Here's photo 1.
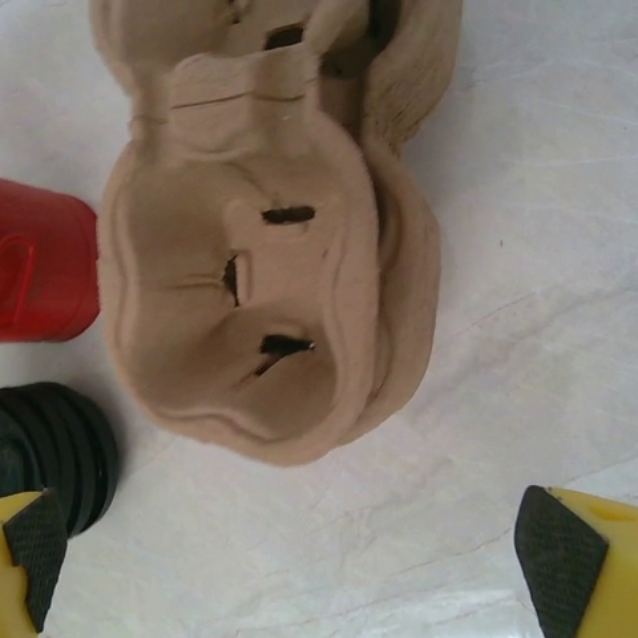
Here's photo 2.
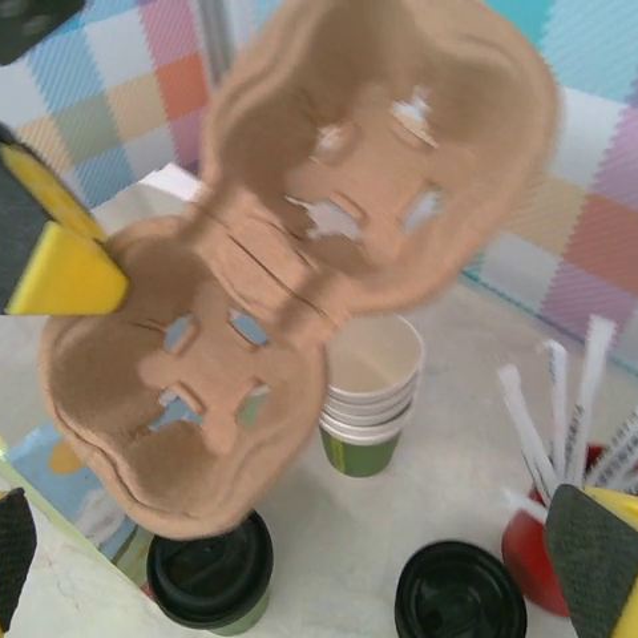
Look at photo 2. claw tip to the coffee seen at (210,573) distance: 29.1 centimeters
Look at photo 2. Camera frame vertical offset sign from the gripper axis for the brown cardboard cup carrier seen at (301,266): up
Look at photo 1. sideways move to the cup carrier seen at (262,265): 0.9 centimeters to the left
